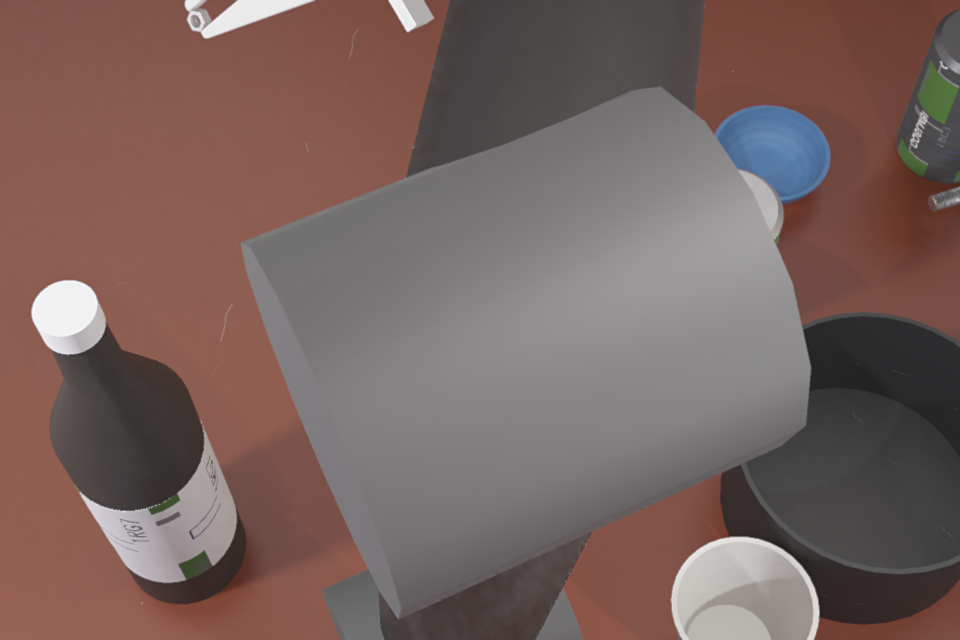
**Depth check: is the bottle at column 138, row 454 in front of the bowl at column 777, row 149 from the camera's point of view? (yes/no)**
Yes.

**I'm wondering how far the bottle at column 138, row 454 is from the bowl at column 777, row 149. In millimetres, please. A rough figure will do. Number only.**
548

**distance from the nut at column 203, row 19 to point column 660, row 485? In millimetres, please. A rough figure will do. Number only.**
462

**Looking at this photo, what's the depth of point column 814, row 341? In millimetres, please. A rough figure will do. Number only.**
940

